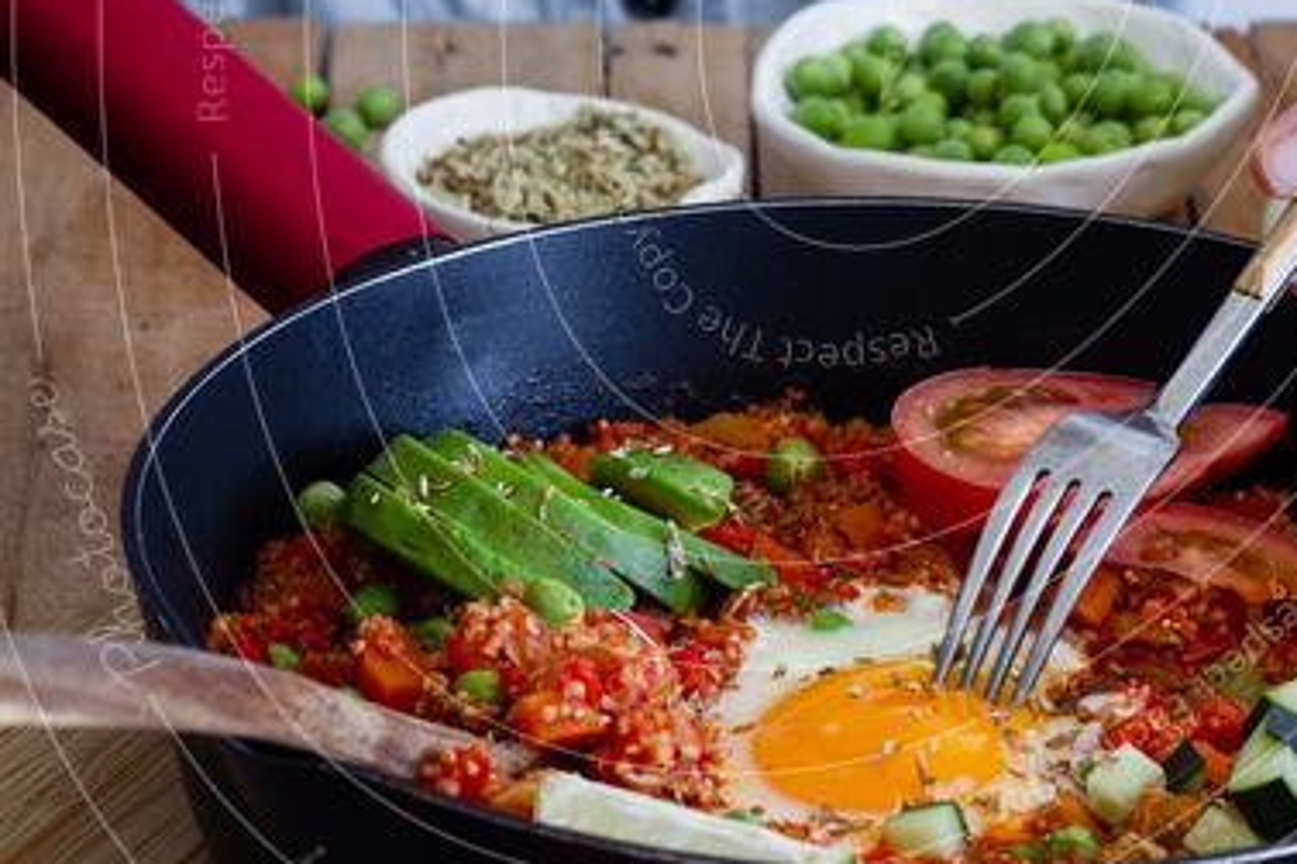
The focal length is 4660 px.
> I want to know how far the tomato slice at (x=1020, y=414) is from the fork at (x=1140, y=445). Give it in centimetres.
I get 5.1 cm.
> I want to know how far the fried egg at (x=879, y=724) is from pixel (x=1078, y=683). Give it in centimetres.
I get 4.0 cm.
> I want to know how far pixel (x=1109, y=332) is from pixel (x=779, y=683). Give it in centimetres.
I get 12.4 cm.
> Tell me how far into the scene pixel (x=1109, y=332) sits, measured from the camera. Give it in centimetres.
92.5 cm, roughly.
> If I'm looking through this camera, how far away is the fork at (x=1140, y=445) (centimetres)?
Roughly 85.2 cm.
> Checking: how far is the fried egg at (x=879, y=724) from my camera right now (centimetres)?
Approximately 81.4 cm.
